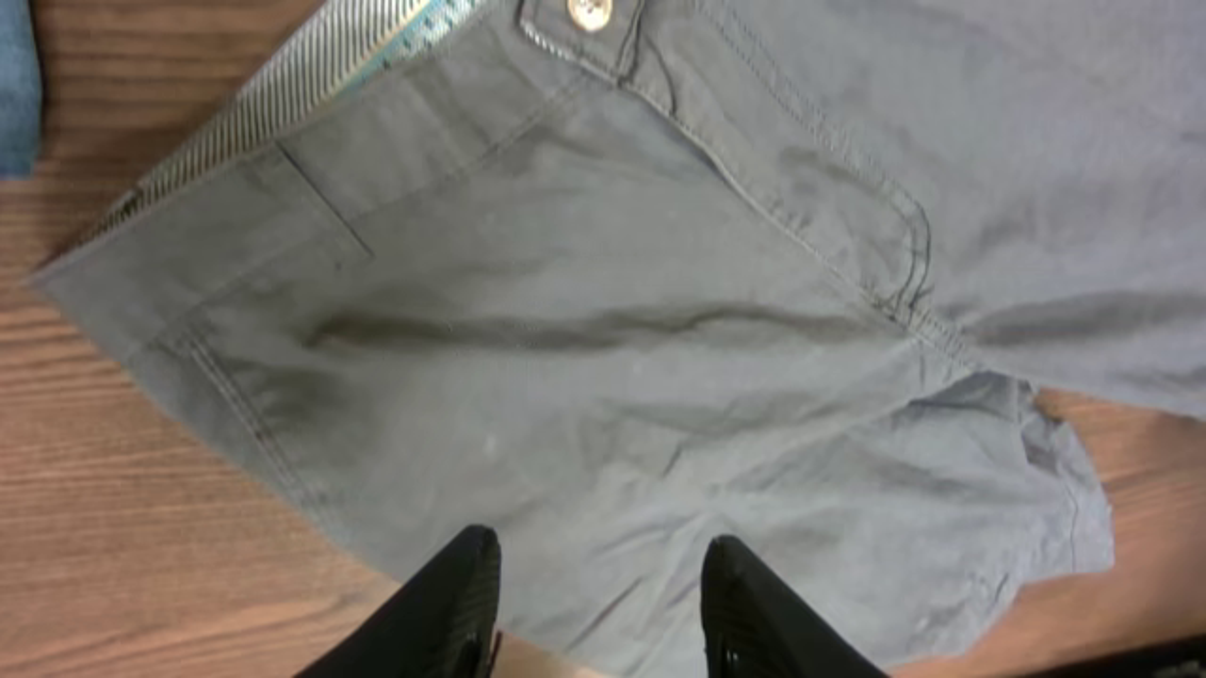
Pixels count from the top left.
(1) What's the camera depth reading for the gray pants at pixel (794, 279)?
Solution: roughly 27.5 cm
